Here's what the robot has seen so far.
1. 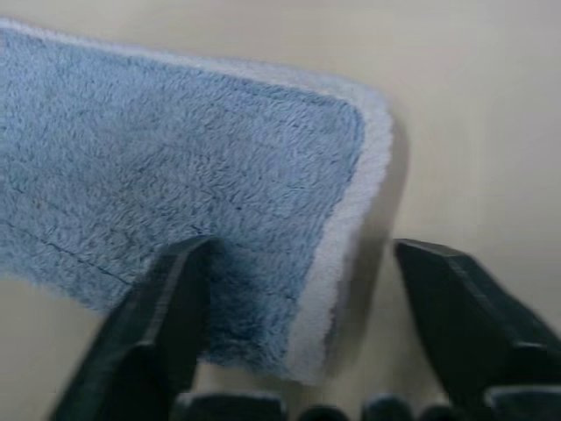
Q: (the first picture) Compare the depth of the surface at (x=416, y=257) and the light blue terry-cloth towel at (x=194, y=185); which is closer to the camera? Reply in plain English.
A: Measured from the camera, the closer of the surface at (x=416, y=257) and the light blue terry-cloth towel at (x=194, y=185) is the surface at (x=416, y=257).
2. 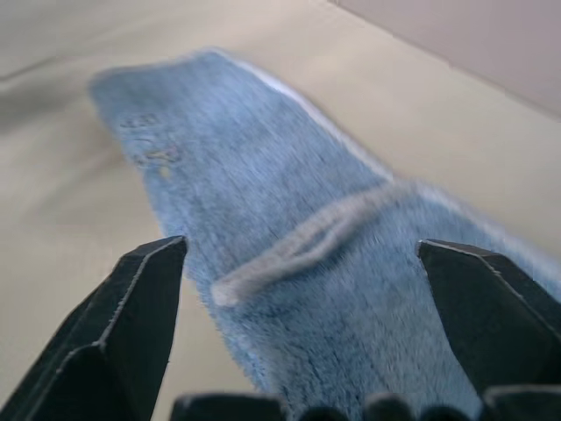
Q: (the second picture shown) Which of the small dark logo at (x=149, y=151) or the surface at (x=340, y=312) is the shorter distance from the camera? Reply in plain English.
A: Comparing the small dark logo at (x=149, y=151) and the surface at (x=340, y=312), the smaller distance from the camera belongs to the surface at (x=340, y=312).
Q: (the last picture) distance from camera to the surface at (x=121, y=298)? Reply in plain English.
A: The surface at (x=121, y=298) lies at roughly 6.4 cm from the camera.
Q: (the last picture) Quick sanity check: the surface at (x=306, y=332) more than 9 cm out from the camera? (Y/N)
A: Y
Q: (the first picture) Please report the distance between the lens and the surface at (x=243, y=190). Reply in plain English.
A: The estimated depth of the surface at (x=243, y=190) from the camera is 10.5 cm.
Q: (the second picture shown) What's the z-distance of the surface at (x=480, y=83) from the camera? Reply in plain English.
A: In camera coordinates, the surface at (x=480, y=83) has a depth of 22.6 cm.
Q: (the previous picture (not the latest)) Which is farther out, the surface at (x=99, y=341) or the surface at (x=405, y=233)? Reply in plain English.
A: Ranking the surface at (x=99, y=341) and the surface at (x=405, y=233) by depth, the farther comes out as the surface at (x=405, y=233).
